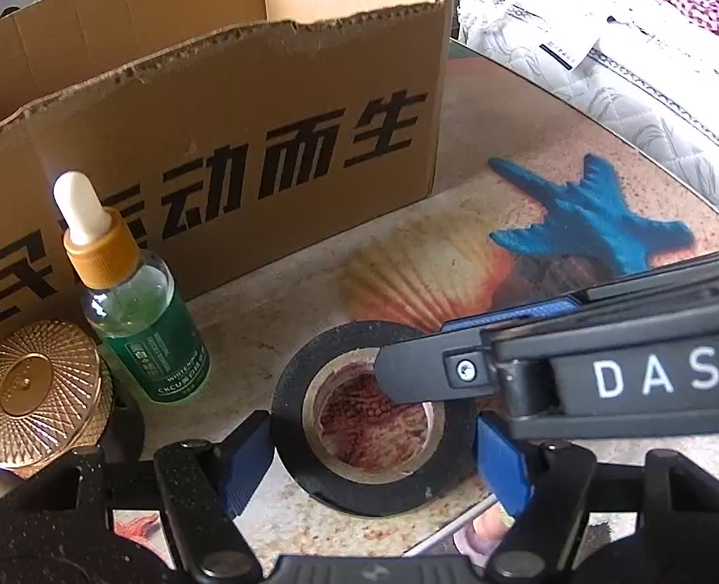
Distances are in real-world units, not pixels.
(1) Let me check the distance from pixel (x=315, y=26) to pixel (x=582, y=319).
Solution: It's about 0.133m.
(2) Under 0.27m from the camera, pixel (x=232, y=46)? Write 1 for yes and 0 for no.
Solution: 1
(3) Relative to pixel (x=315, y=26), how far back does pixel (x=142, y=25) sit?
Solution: Roughly 0.143m farther from the camera.
